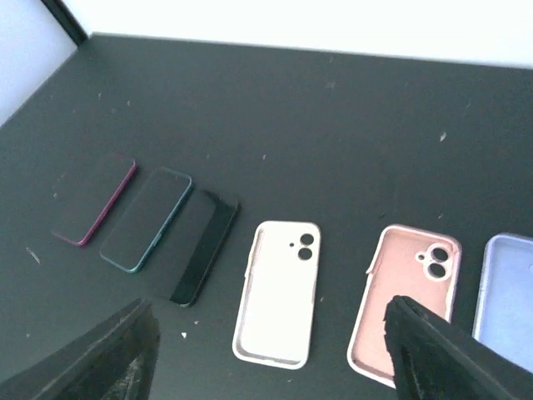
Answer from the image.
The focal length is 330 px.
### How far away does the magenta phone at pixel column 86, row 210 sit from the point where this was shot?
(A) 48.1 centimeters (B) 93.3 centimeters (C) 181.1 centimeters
(A)

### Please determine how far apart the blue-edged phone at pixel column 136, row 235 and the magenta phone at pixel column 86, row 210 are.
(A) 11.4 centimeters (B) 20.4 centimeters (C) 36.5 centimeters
(A)

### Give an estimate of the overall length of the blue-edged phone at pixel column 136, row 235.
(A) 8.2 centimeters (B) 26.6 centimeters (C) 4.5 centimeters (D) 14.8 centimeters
(D)

